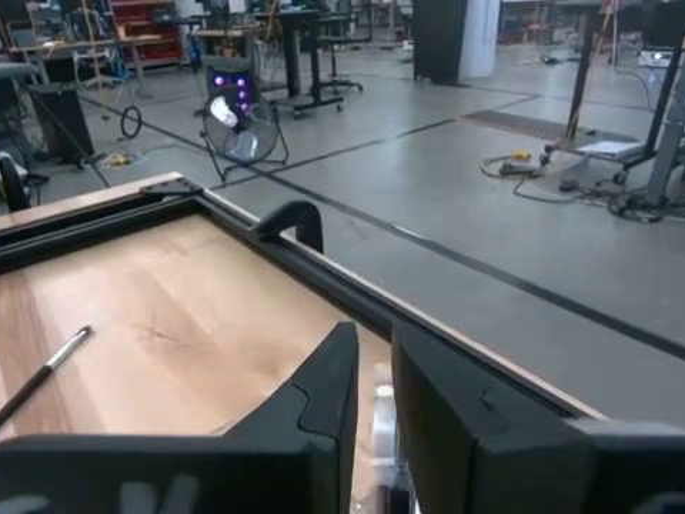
**Question:** what depth is the surface at (251, 401) at
**Answer:** The depth is 0.29 metres.

**Question:** what depth is the surface at (431, 46) at
**Answer:** The depth is 5.07 metres.

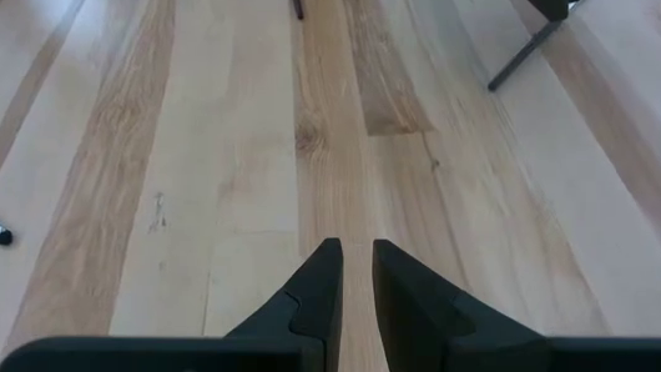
**Question:** what depth is the surface at (24, 35) at
**Answer:** The depth is 0.31 metres.

**Question:** what depth is the surface at (586, 144) at
**Answer:** The depth is 0.24 metres.

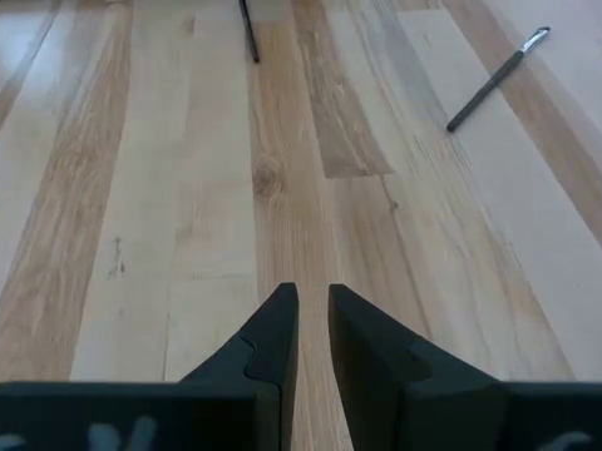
**Question:** what depth is the surface at (427, 217) at
**Answer:** The depth is 0.23 metres.

**Question:** what depth is the surface at (348, 80) at
**Answer:** The depth is 0.30 metres.

